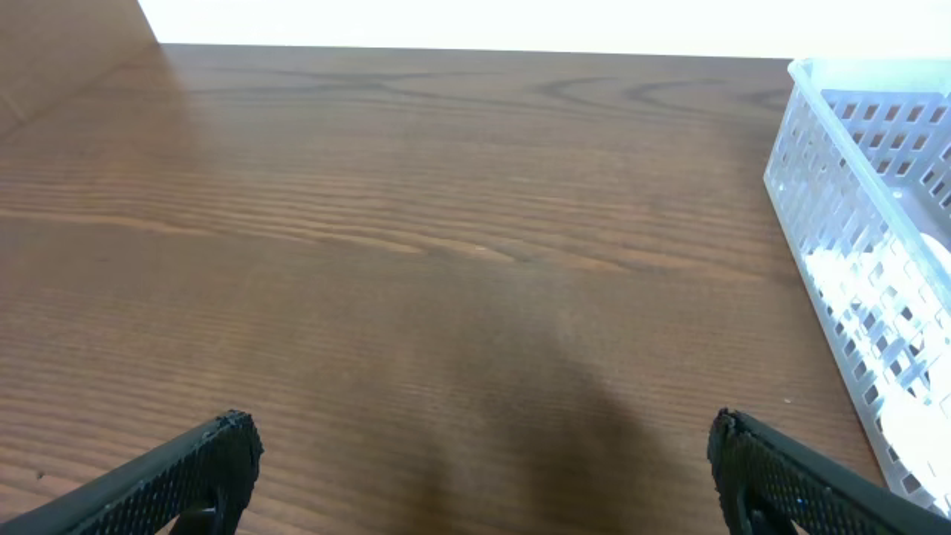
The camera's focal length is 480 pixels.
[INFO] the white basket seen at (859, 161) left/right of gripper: right
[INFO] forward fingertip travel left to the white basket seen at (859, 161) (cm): 16.2
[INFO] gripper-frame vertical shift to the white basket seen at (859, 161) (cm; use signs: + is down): -1.6
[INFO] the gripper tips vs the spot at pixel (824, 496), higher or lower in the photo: higher
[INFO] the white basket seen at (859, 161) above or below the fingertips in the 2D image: above
